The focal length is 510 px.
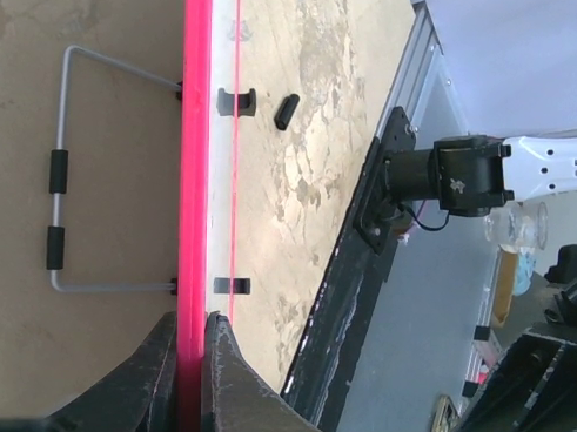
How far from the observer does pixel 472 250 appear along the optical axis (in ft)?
3.246

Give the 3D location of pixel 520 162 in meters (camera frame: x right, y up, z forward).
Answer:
(0.237, 0.054, 0.561)

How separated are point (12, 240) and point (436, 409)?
29.20 inches

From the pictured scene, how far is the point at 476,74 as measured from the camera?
0.873 metres

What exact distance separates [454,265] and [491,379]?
0.695 m

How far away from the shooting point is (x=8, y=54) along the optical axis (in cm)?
27.7

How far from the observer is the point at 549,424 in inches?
8.06

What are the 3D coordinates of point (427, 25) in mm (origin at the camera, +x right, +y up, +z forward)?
(206, 288, 812)

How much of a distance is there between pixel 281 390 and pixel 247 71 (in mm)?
306

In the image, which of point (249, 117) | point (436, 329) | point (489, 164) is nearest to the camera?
point (249, 117)

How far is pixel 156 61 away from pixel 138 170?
8.4cm

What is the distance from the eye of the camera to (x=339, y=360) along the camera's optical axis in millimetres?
574

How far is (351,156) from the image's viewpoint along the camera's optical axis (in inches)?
24.46

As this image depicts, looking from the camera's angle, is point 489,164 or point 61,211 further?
point 489,164

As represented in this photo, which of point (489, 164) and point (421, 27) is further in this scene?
point (421, 27)

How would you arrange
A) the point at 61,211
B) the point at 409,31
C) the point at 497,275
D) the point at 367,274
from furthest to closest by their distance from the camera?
the point at 497,275
the point at 409,31
the point at 367,274
the point at 61,211

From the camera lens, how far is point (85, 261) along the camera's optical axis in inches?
12.38

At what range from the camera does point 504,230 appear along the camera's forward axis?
106.9 cm

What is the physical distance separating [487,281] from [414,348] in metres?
0.387

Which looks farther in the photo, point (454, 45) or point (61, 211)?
point (454, 45)

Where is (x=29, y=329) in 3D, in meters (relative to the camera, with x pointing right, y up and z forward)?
(-0.154, -0.068, 0.281)

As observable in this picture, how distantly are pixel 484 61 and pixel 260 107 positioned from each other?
52.1 centimetres

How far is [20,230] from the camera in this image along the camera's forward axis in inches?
10.97
